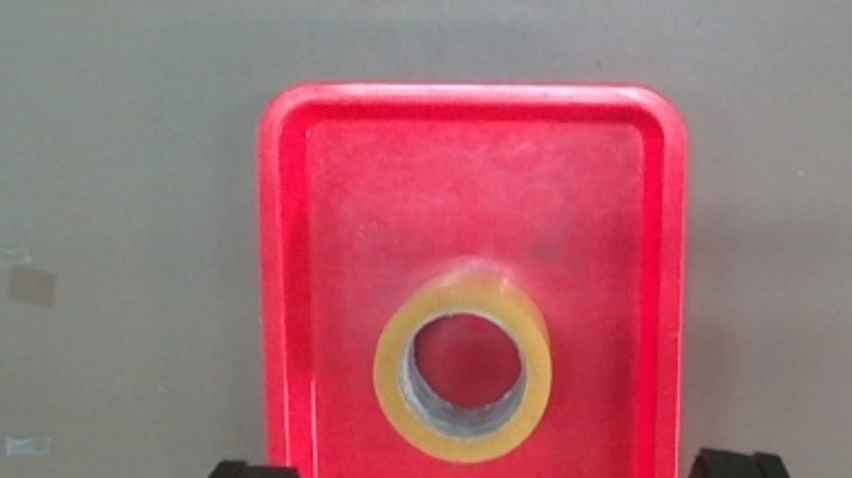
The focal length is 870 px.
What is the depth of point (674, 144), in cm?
53.4
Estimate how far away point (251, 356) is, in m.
0.581
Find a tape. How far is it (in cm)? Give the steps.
Location: (450, 432)
Endpoints: (462, 271), (462, 461)
Size in pixels = 461 - 271 = 190 px
Physical size ≈ 11.8 cm
Depth = focal length × physical size / size in pixels = 870 × 11.8 / 190 = 54.0 cm
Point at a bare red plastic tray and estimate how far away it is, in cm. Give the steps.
Location: (396, 186)
Endpoints: (265, 335), (678, 339)
Size in pixels = √((678 - 265)² + (339 - 335)²) = 413 px
Physical size ≈ 26.3 cm
Depth = focal length × physical size / size in pixels = 870 × 26.3 / 413 = 55.4 cm
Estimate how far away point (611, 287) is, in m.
0.573
